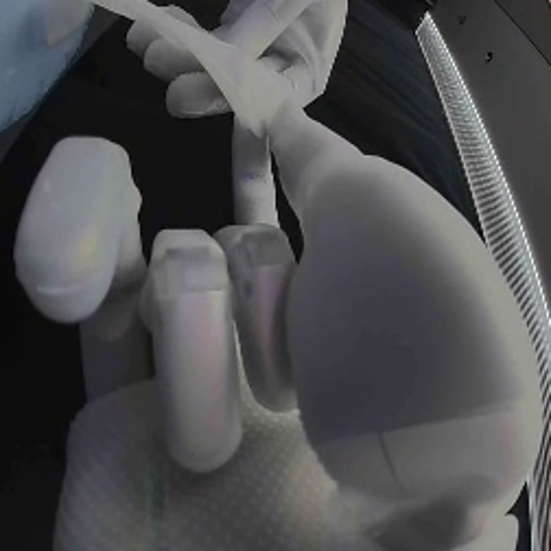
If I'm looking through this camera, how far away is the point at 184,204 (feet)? 2.3 feet
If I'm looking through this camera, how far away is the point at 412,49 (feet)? 6.8 feet
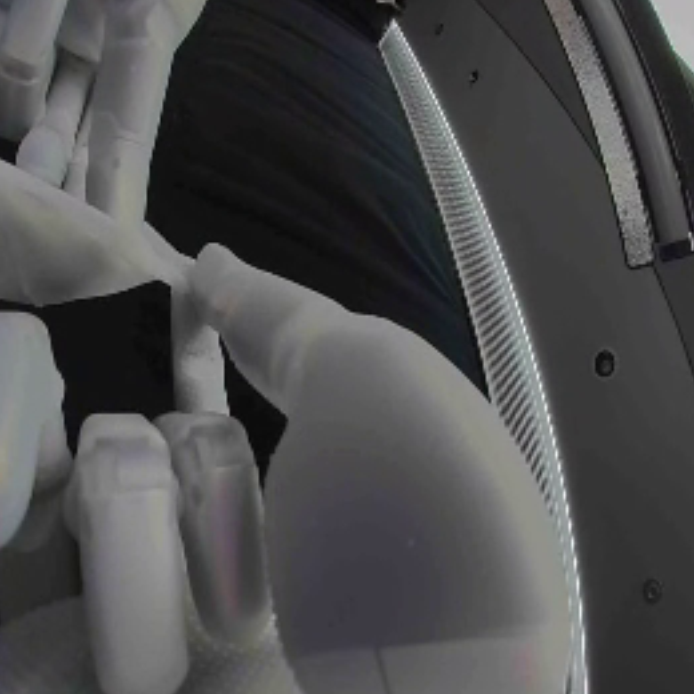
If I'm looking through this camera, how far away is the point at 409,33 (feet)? 8.2 feet
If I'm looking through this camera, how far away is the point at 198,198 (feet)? 2.7 feet
